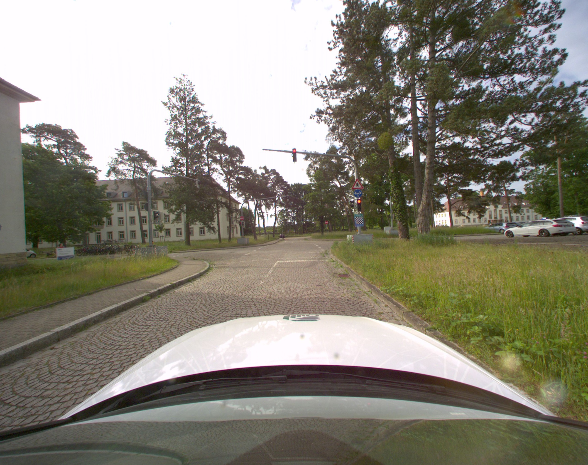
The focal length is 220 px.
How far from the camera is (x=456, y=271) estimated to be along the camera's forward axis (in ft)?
14.9

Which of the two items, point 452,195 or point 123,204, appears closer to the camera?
point 452,195

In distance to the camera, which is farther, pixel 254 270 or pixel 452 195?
pixel 452 195

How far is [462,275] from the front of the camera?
3628mm

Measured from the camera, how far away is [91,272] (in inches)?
343

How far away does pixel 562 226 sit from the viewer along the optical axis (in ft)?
57.0

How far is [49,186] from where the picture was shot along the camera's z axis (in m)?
26.0

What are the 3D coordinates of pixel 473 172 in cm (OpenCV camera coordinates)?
(1190, -390, 1492)

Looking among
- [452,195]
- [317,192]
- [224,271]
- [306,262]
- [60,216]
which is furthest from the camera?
[317,192]

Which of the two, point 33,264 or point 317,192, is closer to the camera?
point 33,264

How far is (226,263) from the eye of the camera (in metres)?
13.2

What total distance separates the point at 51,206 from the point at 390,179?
35.7 m

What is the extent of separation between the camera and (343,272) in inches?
335

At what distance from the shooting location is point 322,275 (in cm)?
767

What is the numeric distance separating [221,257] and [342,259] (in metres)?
10.1

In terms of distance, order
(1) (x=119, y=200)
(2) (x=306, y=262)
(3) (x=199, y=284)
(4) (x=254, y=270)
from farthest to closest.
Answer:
(1) (x=119, y=200)
(2) (x=306, y=262)
(4) (x=254, y=270)
(3) (x=199, y=284)

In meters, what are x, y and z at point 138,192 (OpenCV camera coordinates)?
(-34.30, -8.25, 47.16)

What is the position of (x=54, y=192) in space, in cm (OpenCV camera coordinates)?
(-2643, -417, 2385)

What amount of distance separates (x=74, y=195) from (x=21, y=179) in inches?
461

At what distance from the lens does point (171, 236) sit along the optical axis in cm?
5549

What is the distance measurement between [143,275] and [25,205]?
49.9ft

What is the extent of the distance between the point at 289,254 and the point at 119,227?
6013cm

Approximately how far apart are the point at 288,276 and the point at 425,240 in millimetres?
8089
